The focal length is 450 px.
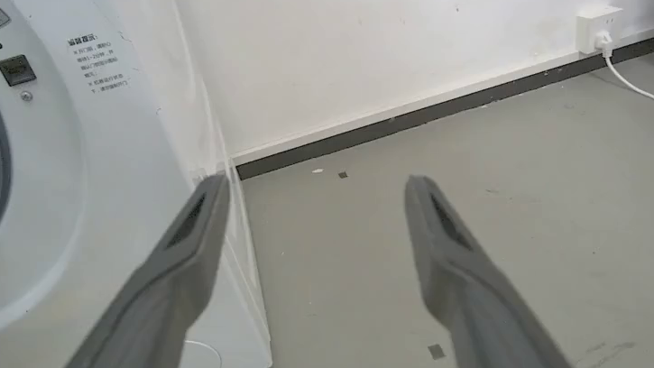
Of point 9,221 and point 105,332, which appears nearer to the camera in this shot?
point 105,332

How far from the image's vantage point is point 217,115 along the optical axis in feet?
3.093

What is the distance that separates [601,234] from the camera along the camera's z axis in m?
0.713

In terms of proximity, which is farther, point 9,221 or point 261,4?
point 261,4

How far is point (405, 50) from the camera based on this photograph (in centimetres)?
96.4

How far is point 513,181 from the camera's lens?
0.851 m

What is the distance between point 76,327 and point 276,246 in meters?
0.403

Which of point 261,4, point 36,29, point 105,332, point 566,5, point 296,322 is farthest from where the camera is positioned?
point 566,5

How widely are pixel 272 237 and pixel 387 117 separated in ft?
1.294

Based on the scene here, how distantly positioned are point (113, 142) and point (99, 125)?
0.019 meters

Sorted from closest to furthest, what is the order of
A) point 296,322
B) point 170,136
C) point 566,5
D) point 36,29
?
point 36,29, point 170,136, point 296,322, point 566,5

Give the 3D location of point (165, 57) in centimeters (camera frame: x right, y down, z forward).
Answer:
(-16.2, -12.7, 43.2)

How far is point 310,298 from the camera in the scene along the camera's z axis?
0.723 meters

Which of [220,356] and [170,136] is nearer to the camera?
[170,136]

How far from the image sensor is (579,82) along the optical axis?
3.562 feet

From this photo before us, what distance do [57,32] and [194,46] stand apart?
1.842 feet

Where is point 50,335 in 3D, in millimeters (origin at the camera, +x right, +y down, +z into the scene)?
(-303, 167, 474)

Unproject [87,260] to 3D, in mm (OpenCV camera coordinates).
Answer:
(-241, 77, 435)

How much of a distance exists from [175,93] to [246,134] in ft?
1.804

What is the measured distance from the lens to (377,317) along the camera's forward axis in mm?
669

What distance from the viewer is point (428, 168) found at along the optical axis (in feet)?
3.052

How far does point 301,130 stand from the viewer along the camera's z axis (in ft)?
3.312

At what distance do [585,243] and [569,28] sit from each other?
588 mm
